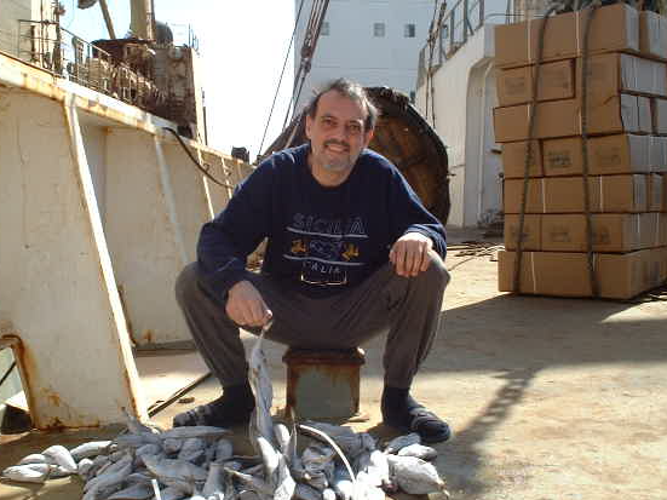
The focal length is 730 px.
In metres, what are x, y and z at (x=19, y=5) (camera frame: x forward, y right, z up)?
(8.17, -3.50, 2.73)

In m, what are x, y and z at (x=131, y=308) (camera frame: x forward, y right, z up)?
(4.22, -1.17, -0.34)

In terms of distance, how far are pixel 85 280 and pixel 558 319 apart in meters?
3.15

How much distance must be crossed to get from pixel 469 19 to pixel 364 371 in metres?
13.2

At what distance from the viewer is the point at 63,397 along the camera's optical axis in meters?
2.60

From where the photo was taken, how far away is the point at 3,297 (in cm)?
261

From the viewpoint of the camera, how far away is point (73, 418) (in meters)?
2.60

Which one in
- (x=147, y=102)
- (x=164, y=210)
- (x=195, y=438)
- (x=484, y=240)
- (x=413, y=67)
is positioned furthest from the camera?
(x=413, y=67)

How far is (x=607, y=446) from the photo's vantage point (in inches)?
91.6

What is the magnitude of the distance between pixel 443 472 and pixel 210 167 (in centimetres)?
574

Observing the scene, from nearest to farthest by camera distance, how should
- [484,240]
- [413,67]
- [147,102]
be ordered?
[147,102], [484,240], [413,67]

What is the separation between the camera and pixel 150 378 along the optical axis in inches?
135

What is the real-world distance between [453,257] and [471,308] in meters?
4.00

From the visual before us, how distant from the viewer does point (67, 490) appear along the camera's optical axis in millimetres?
2017

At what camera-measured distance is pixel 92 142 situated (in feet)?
12.9

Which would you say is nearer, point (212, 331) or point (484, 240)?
point (212, 331)

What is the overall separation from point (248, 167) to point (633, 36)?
7127mm

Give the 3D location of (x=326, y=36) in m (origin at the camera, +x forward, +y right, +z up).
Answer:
(30.83, -0.31, 8.95)

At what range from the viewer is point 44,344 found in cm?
260

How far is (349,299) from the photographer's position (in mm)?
2531

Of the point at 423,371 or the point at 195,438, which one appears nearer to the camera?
the point at 195,438

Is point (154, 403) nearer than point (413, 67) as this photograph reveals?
Yes

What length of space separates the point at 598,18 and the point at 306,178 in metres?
3.37
